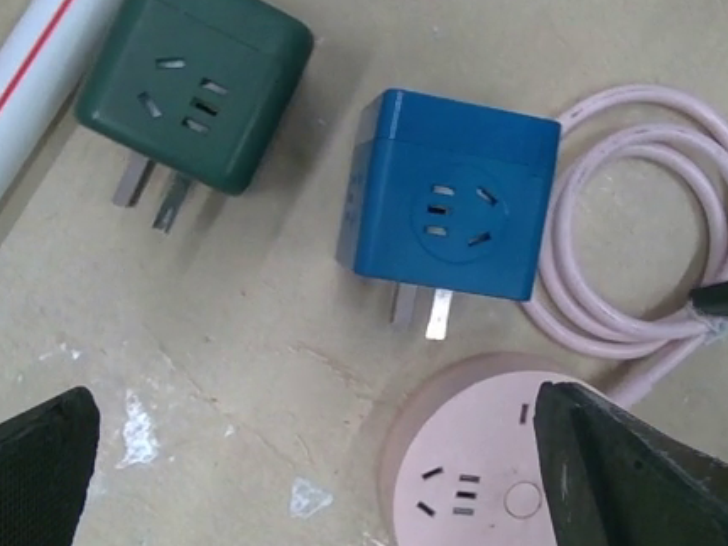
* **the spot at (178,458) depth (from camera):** 280 millimetres
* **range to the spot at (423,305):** 288 millimetres
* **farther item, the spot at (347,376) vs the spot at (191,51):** the spot at (347,376)
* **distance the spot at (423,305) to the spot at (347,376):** 41 millimetres
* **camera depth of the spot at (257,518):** 287 millimetres
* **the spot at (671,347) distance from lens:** 296 millimetres
